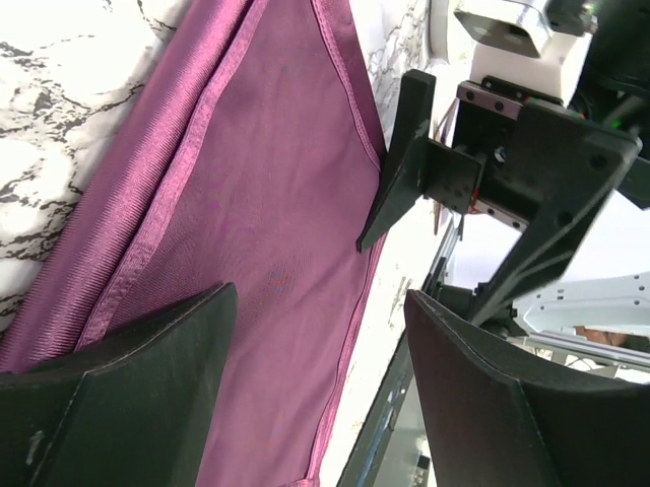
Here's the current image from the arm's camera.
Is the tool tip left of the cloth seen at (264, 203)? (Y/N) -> N
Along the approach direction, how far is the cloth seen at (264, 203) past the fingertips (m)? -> 0.04 m
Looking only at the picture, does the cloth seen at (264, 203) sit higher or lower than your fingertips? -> higher
